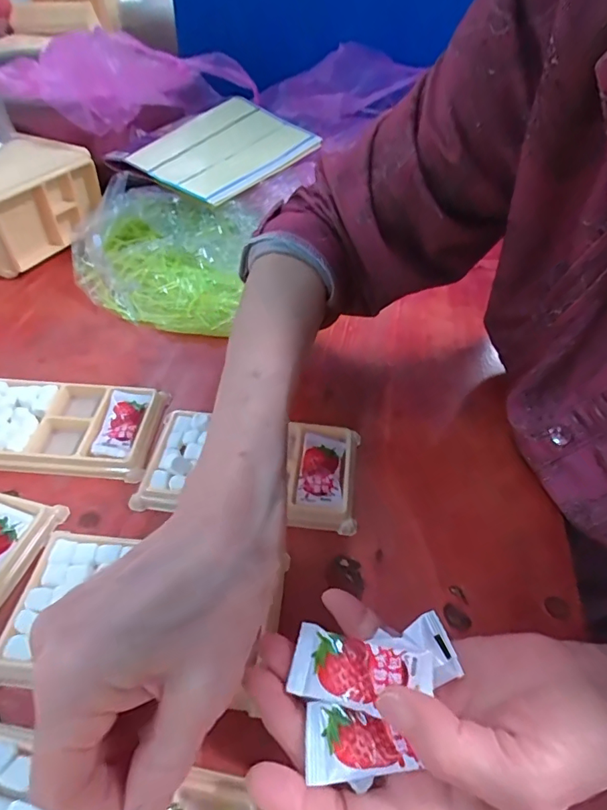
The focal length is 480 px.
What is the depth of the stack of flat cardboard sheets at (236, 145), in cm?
51.1
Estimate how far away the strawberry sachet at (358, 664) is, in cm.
19.2
